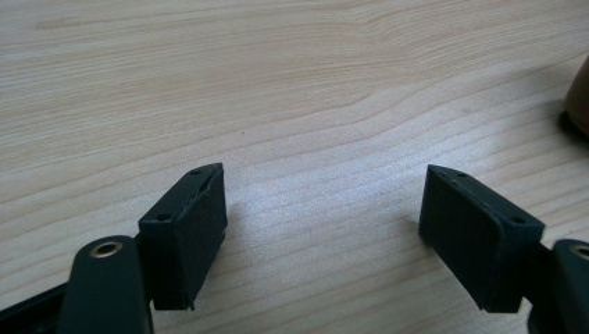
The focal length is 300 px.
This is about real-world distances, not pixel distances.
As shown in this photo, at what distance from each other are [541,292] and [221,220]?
0.077m

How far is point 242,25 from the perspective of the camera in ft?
0.529

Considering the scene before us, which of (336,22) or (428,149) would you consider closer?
(428,149)

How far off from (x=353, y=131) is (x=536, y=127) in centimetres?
8.0

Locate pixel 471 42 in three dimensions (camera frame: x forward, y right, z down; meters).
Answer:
(0.156, 0.092, -0.065)

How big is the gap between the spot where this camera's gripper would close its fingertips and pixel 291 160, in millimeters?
17

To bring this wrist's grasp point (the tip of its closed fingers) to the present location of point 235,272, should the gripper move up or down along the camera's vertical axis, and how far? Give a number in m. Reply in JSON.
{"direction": "down", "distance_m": 0.027}

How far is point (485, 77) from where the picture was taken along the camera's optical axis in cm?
14.4

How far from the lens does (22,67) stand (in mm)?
146

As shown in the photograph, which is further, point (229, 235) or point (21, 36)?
point (21, 36)

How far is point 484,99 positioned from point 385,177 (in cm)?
6.5

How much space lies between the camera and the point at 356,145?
125 millimetres

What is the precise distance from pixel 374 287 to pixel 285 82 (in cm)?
9.5

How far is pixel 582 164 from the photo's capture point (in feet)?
0.395

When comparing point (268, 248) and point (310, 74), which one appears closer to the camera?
point (268, 248)

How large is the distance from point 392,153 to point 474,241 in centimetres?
5.9

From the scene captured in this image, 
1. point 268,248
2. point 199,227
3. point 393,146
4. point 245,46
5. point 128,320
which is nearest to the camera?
point 128,320

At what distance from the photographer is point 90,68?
0.145m

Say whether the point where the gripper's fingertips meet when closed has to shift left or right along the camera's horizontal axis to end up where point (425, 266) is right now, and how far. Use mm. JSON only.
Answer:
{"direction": "right", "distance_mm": 35}

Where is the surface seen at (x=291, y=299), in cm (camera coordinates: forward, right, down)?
(9.6, -0.1, 4.2)

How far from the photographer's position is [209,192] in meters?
0.077

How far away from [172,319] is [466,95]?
5.85 inches

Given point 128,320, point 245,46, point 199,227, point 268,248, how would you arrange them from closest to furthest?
point 128,320 < point 199,227 < point 268,248 < point 245,46

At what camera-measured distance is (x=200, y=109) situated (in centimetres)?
13.3

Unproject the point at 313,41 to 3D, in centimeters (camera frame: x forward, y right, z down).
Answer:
(15.5, 1.0, -6.5)

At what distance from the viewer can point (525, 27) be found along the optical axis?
16.2cm

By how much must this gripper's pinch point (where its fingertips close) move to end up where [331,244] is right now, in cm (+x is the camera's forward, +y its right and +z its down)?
(-0.8, 0.3, 1.9)
